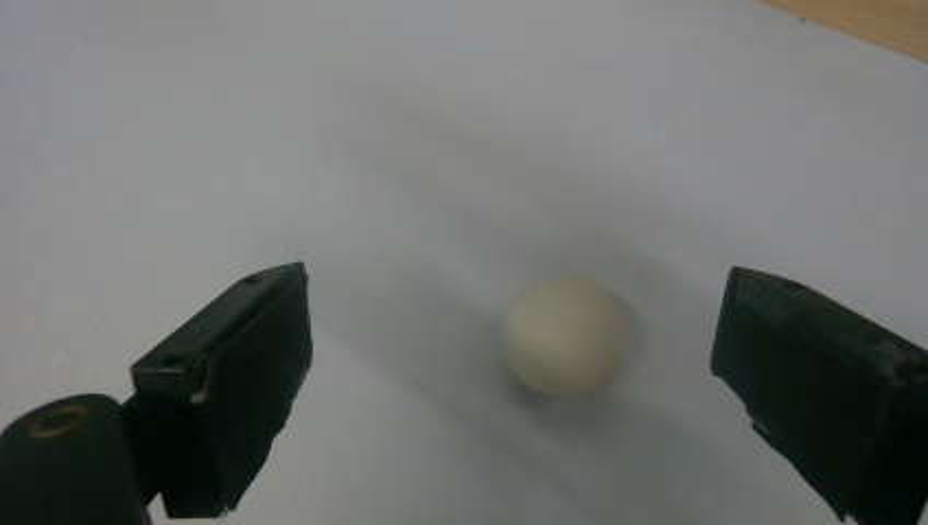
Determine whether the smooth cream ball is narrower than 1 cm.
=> no
